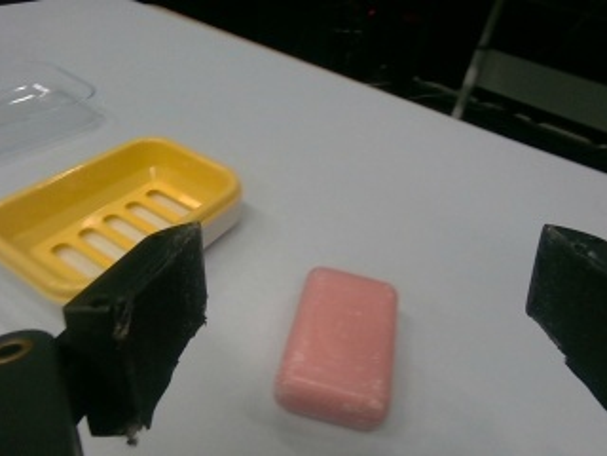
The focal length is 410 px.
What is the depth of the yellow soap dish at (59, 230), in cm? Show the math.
Real span ≈ 13.1 cm
Opposite edges: (2, 261), (227, 169)
Span in pixels = sqrt((227 - 2)^2 + (261 - 169)^2) = 243 px
Distance = focal length * real span / span in pixels = 410 * 13.1 / 243 = 22.1 cm
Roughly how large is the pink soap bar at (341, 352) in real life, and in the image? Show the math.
Real span ≈ 7.3 cm
Opposite edges: (325, 420), (360, 278)
Span in pixels = sqrt((360 - 325)^2 + (420 - 278)^2) = 146 px
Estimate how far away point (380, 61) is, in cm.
191.6
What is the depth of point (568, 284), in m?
0.080
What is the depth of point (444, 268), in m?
0.286
